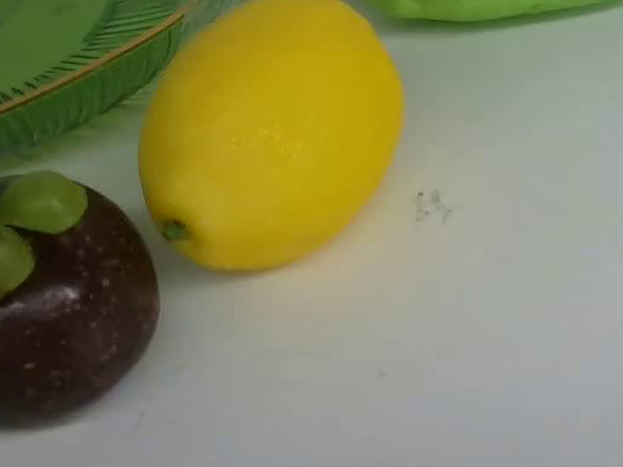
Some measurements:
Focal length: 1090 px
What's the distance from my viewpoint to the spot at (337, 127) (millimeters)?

280

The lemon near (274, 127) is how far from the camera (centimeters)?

27.3

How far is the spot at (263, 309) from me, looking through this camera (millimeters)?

301

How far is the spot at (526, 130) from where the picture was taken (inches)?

12.8

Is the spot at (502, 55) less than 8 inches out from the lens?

no

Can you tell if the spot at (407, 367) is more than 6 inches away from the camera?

yes

